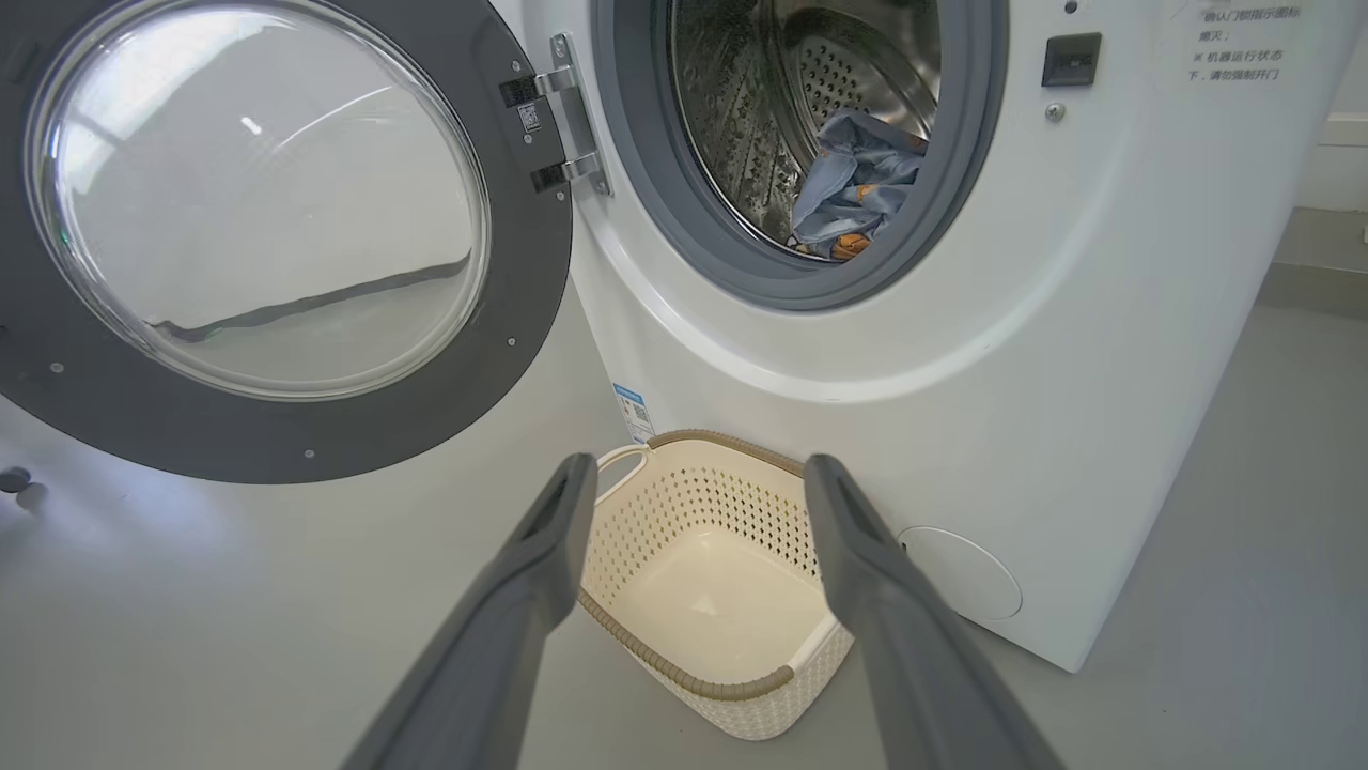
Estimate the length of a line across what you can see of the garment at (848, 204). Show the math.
Real size ≈ 11.0 cm
Edges: (828, 257), (880, 121)
Size in pixels = √((880 − 828)² + (257 − 121)²) = 146 px
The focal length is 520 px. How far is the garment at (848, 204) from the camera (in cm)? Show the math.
Depth = focal length × real size ÷ size in pixels = 520 × 11.0 ÷ 146 = 39.2 cm
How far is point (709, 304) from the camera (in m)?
0.491
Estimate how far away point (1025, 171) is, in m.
0.257
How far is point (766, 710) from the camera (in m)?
0.350
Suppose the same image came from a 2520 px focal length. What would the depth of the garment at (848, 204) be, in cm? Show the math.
Depth = focal length × real size ÷ size in pixels = 2520 × 11.0 ÷ 146 = 189.9 cm
